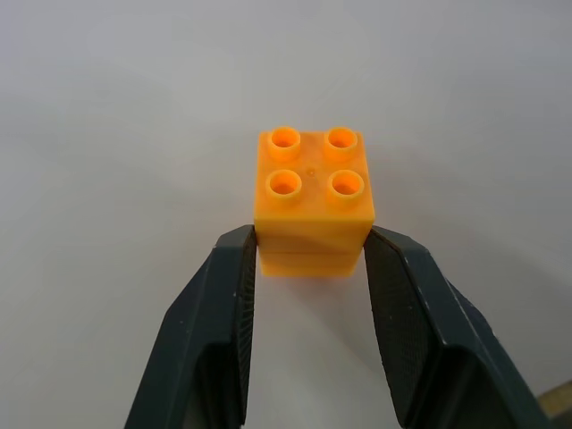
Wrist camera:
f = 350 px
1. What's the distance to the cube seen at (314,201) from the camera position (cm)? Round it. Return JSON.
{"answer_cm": 9}
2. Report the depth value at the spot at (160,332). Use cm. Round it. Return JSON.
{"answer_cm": 6}
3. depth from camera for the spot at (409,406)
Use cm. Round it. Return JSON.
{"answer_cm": 7}
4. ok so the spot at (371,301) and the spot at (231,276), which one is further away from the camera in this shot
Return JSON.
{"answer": "spot at (371,301)"}
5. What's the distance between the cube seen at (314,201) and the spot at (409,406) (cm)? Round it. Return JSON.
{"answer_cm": 5}
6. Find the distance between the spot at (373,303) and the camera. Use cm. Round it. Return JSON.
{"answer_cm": 9}
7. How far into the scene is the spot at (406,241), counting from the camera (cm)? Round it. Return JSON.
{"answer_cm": 8}
